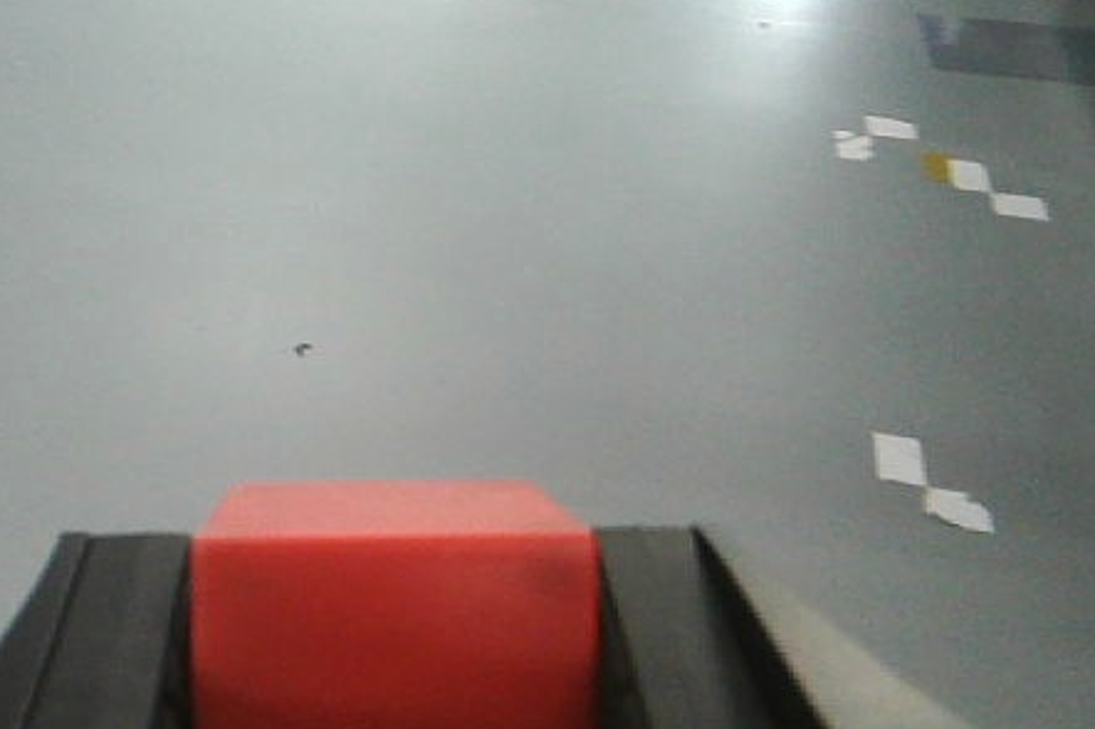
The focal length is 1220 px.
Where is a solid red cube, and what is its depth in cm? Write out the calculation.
Pixel: (399, 631)
Opposite edges: (194, 698), (594, 698)
Span in the image = 594 - 194 = 400 px
True span ≈ 3.4 cm
Depth = focal length · true span / span in the image = 1220 · 3.4 / 400 = 10.4 cm
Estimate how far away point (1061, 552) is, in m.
1.28
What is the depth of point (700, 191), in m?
1.71
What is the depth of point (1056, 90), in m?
1.90
